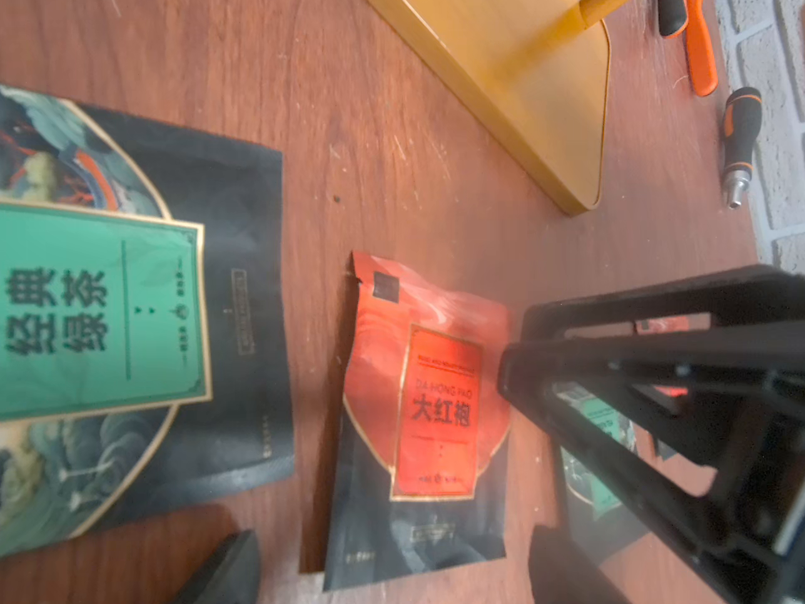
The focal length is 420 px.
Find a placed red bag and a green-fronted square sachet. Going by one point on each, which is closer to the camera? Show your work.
Placed red bag: at (421, 465), depth ~ 13.5 cm
Green-fronted square sachet: at (37, 312), depth ~ 7.7 cm
Depths: 7.7 < 13.5
Closer: green-fronted square sachet
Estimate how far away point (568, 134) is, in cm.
21.2
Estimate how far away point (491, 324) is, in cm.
16.8
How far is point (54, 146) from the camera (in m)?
0.08
